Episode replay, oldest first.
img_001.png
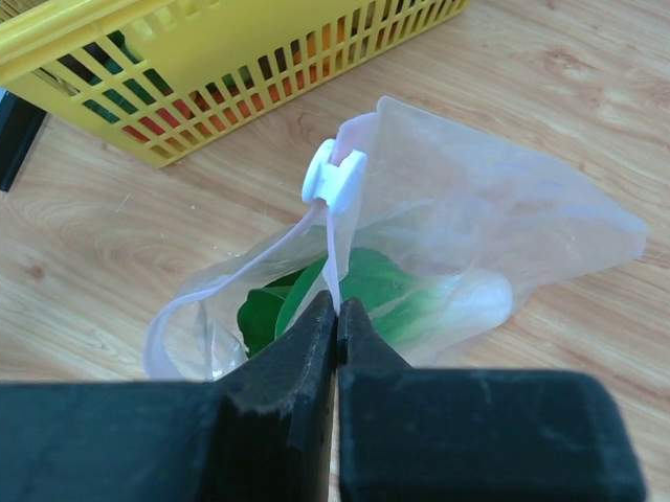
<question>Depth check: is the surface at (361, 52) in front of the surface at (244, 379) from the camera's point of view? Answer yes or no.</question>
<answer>no</answer>
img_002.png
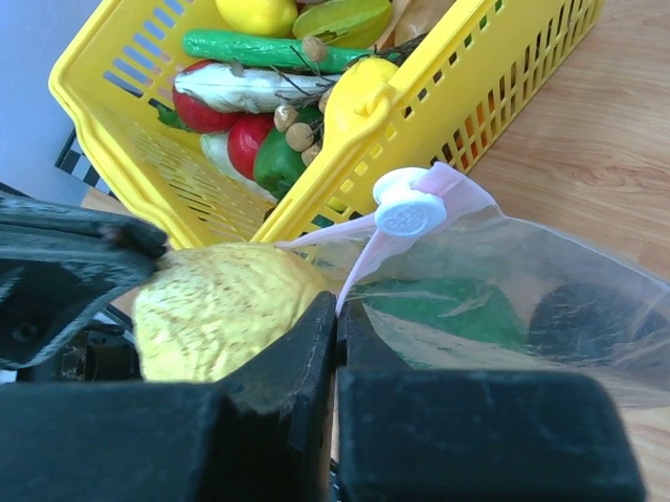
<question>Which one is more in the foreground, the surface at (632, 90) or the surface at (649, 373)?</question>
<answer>the surface at (649, 373)</answer>
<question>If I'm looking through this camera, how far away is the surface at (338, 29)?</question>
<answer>roughly 16.2 inches</answer>
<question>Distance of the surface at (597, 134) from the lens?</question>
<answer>roughly 16.9 inches</answer>
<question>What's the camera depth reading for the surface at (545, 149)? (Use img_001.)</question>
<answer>roughly 18.1 inches</answer>
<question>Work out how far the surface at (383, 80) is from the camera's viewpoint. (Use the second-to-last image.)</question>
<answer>roughly 18.8 inches</answer>
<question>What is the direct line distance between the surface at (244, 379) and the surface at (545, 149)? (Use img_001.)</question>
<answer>roughly 18.3 inches</answer>
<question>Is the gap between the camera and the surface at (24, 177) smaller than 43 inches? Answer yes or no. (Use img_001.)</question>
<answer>yes</answer>
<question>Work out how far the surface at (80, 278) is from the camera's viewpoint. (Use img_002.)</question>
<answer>roughly 5.3 inches</answer>
